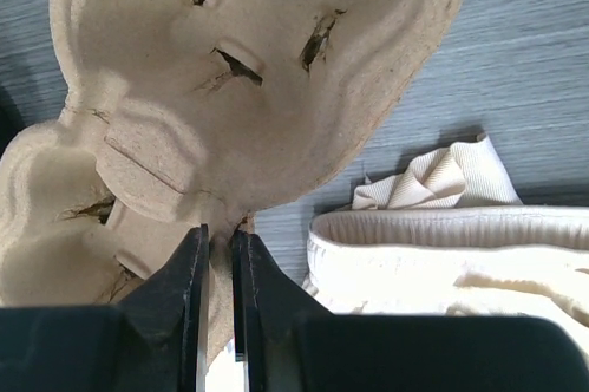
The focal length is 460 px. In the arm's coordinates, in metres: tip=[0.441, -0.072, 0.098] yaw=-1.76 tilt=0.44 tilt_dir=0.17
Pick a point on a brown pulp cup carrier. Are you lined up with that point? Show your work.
Brown pulp cup carrier: pixel (237, 40)
Going straight down, the gripper lands at: (226, 240)
Gap right in the image ≈ -0.003 m
Gap up in the image ≈ 0.057 m
Image right, in the arm's axes = (cos(yaw), sin(yaw)) = (cos(-1.76), sin(-1.76)) = (-0.188, -0.982)
Image up, in the arm's axes = (-sin(yaw), cos(yaw)) = (0.982, -0.188)
Move = gap right × image right + gap up × image up = -0.003 × (-0.188, -0.982) + 0.057 × (0.982, -0.188) = (0.057, -0.008) m
Goal = tip + move = (0.441, -0.072) + (0.057, -0.008) = (0.498, -0.080) m
Distance to move = √(0.057² + (-0.008)²) = 0.058 m
Lined up (within 0.02 m)? 0.058 ≥ 0.02, so no
